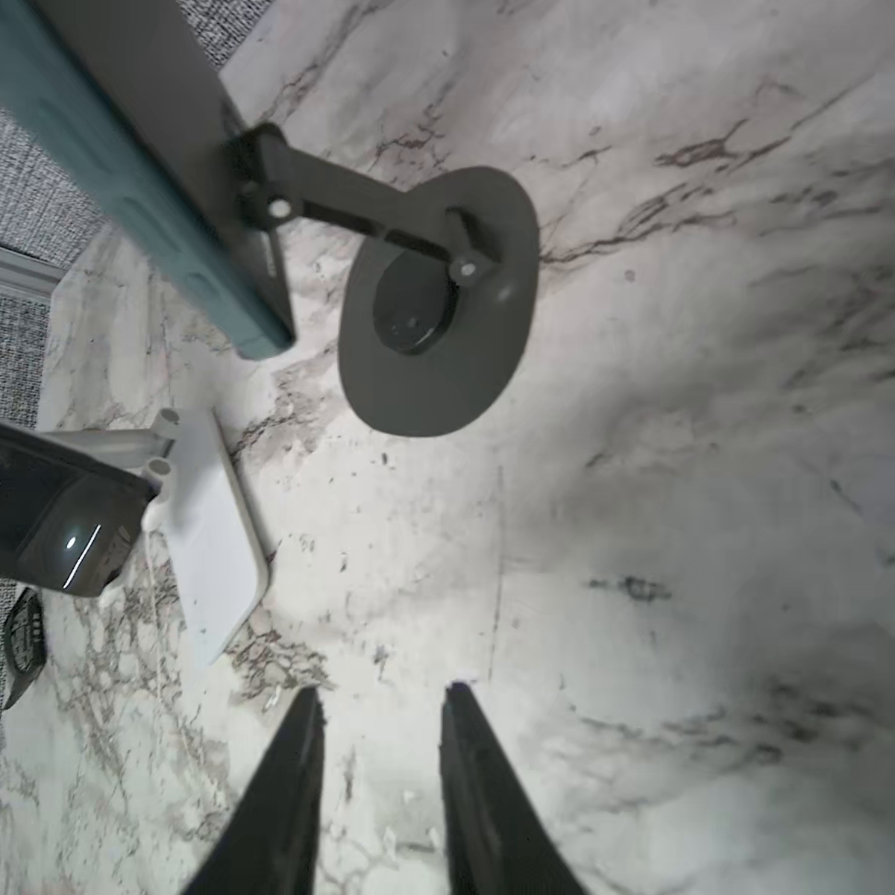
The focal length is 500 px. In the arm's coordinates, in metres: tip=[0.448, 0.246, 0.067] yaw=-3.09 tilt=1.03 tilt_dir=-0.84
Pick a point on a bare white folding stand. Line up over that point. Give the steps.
Bare white folding stand: at (201, 542)
Where the gripper would land: (513, 677)
Gap right in the image ≈ -0.160 m
Gap up in the image ≈ 0.038 m
Image right, in the arm's axes = (cos(yaw), sin(yaw)) = (cos(-3.09), sin(-3.09)) = (-0.999, -0.052)
Image up, in the arm's axes = (-sin(yaw), cos(yaw)) = (0.052, -0.999)
Move = gap right × image right + gap up × image up = -0.160 × (-0.999, -0.052) + 0.038 × (0.052, -0.999) = (0.162, -0.030) m
Goal = tip + move = (0.448, 0.246) + (0.162, -0.030) = (0.610, 0.216) m
Length of the move = √(0.162² + (-0.030)²) = 0.165 m
Lined up before the move (within 0.02 m)? 0.165 ≥ 0.02, so no
